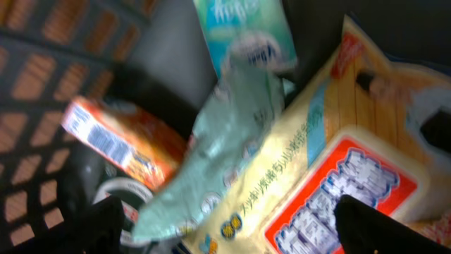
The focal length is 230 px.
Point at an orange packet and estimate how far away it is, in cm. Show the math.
Position in the image: (127, 135)
Edge pixels: (73, 100), (176, 169)
Size in pixels = sqrt((176 - 73)^2 + (169 - 100)^2) = 124 px
Physical size: about 7.2 cm
Depth = focal length * physical size / size in pixels = 230 * 7.2 / 124 = 13.4 cm
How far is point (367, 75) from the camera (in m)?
0.130
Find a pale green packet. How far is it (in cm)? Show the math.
Position in the image: (243, 24)
Edge pixels: (205, 38), (289, 30)
Size in pixels = sqrt((289 - 205)^2 + (38 - 30)^2) = 84 px
Physical size: about 5.6 cm
Depth = focal length * physical size / size in pixels = 230 * 5.6 / 84 = 15.3 cm
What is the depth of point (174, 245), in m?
0.191
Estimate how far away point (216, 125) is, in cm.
12.9
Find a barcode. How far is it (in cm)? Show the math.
Position in the image: (103, 140)
Edge pixels: (90, 132), (127, 156)
Size in pixels = sqrt((127 - 90)^2 + (156 - 132)^2) = 44 px
Physical size: about 2.6 cm
Depth = focal length * physical size / size in pixels = 230 * 2.6 / 44 = 13.6 cm
